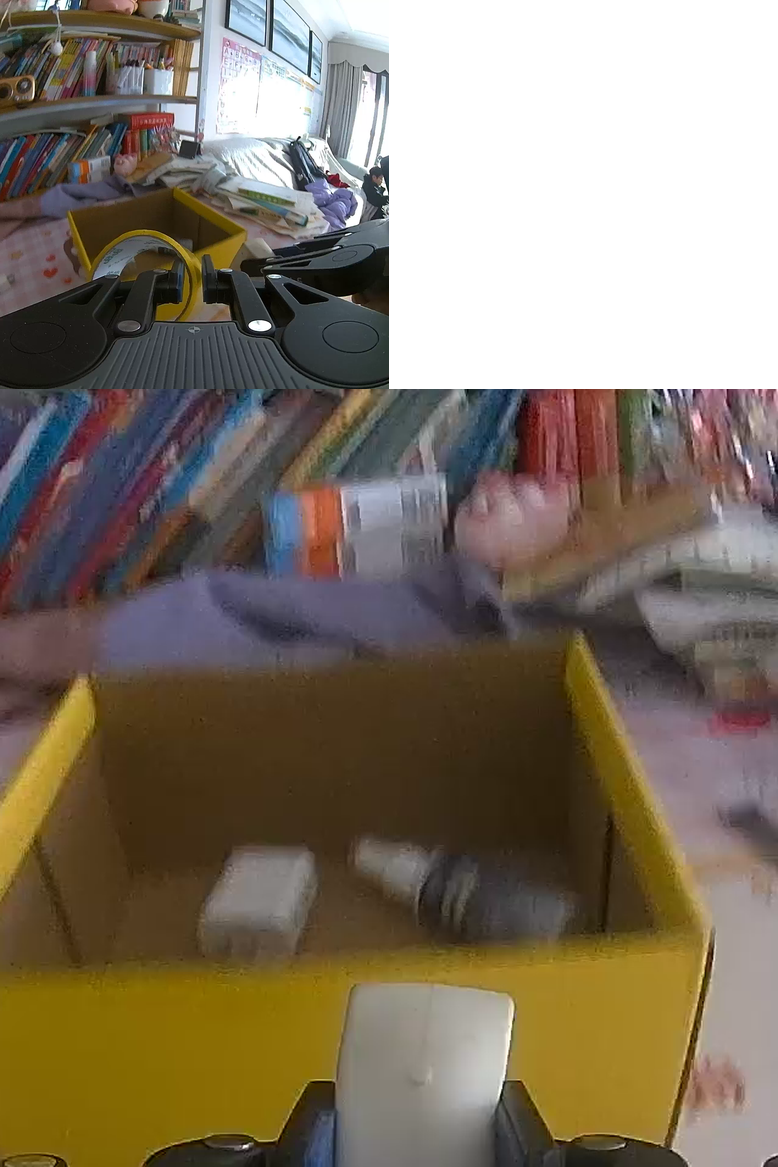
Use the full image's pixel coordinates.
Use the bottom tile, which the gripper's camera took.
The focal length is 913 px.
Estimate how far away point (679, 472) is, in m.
0.70
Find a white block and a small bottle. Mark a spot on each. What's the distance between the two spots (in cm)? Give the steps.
White block: at (260, 905), depth ≈ 41.4 cm
Small bottle: at (465, 893), depth ≈ 40.6 cm
Gap across the image ≈ 9.3 cm
Depth gap = 41.4 - 40.6 = 0.8 cm
Total distance = √(gap across the image² + depth gap²) = √(9.3² + 0.8²) = 9.3 cm
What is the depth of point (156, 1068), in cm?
26.5
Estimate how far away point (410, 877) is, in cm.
42.8
